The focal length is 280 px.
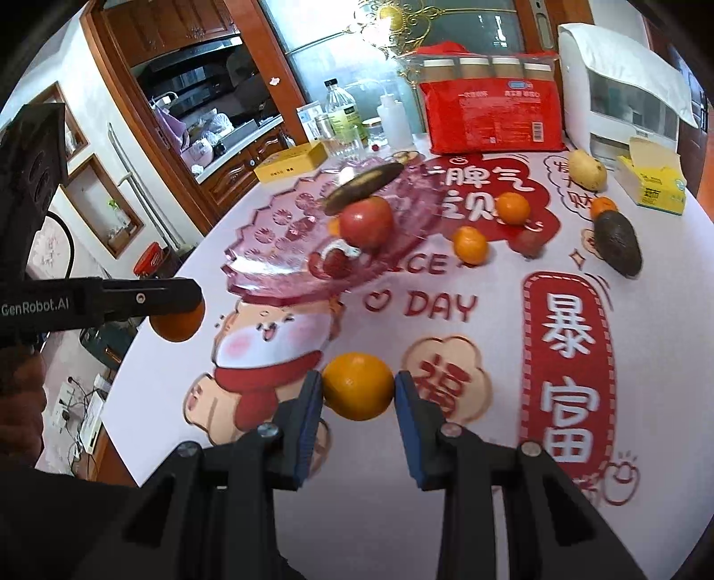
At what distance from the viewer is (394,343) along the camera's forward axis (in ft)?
0.813

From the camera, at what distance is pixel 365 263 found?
32.1 cm

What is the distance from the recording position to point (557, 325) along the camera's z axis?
0.201m

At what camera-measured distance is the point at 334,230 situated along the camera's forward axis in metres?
0.352

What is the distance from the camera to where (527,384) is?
184mm

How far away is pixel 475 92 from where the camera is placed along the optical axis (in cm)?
32.9

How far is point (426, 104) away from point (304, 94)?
406 millimetres

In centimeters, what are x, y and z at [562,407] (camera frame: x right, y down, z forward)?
(16.2, 7.9, 16.0)

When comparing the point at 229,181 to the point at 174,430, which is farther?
the point at 229,181

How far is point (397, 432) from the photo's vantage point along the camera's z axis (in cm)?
19.7

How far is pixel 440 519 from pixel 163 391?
0.376m

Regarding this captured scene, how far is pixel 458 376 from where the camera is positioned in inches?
8.22

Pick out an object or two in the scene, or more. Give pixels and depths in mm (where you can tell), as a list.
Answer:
- bowl (276,227): 375 mm
- smaller bright orange (358,386): 109 mm
- avocado (618,243)
- pear (587,169)

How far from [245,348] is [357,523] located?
0.743 ft

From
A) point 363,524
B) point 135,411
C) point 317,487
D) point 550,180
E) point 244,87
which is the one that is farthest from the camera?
point 244,87

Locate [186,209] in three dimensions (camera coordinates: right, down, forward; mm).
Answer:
(-871, -495, 1120)

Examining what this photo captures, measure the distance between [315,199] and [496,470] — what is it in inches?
15.99

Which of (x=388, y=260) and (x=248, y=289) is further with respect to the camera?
(x=248, y=289)
